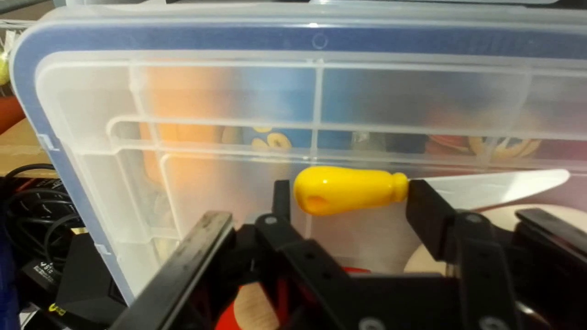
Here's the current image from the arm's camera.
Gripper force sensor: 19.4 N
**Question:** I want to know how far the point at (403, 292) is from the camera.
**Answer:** 8.7 centimetres

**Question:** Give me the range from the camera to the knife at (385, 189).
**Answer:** 16.0 centimetres

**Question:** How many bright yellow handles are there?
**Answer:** There is one bright yellow handle.

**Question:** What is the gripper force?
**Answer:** 19.4 N

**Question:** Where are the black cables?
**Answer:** The black cables are to the left of the clear plastic box.

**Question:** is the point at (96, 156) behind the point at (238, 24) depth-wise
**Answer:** yes

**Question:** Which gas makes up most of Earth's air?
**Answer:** Nitrogen

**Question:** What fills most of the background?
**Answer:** A see-through plastic storage box with a blue rim fills most of the background.

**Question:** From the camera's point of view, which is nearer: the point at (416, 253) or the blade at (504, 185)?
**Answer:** the blade at (504, 185)

